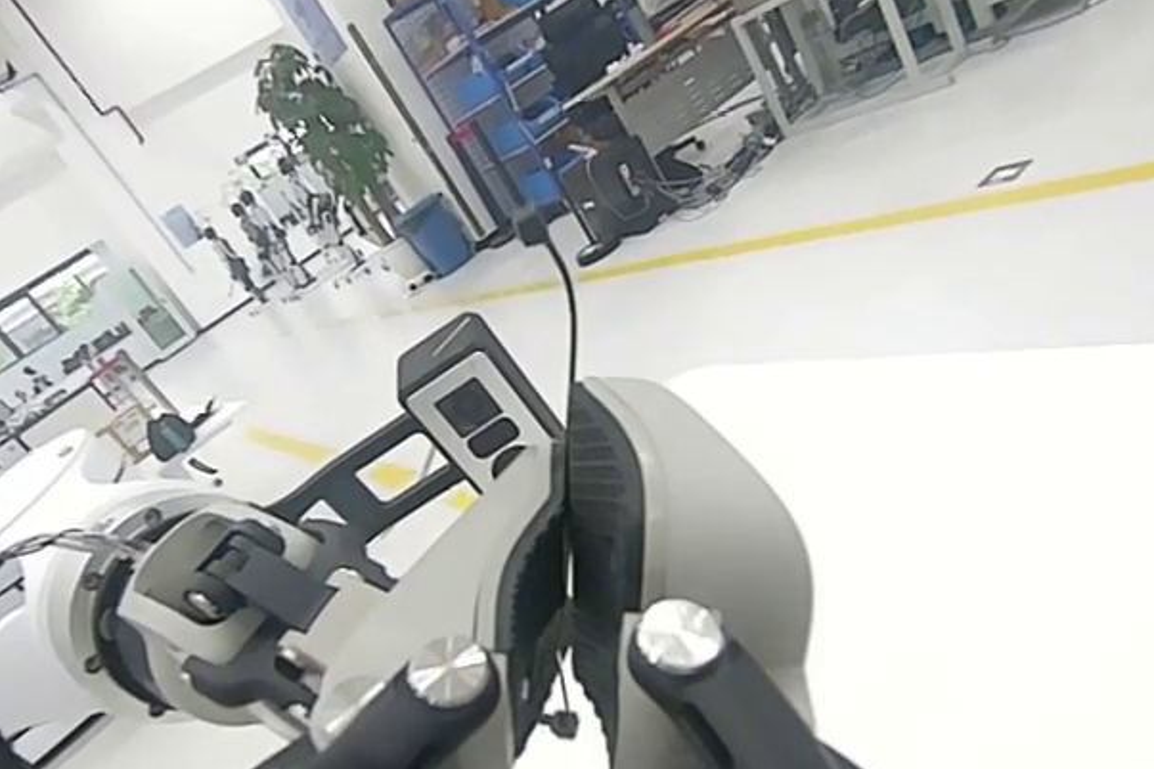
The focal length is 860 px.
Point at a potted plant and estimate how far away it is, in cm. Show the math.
Position in the image: (312, 117)
Opposite edges: (260, 60), (399, 205)
Size in the image = sqrt((399 - 260)^2 + (205 - 60)^2) = 201 px
Physical size ≈ 127.1 cm
Distance from the camera = focal length * physical size / size in the image = 860 * 127.1 / 201 = 543.8 cm
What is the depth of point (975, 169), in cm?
266.5
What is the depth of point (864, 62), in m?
4.07
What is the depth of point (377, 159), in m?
5.18
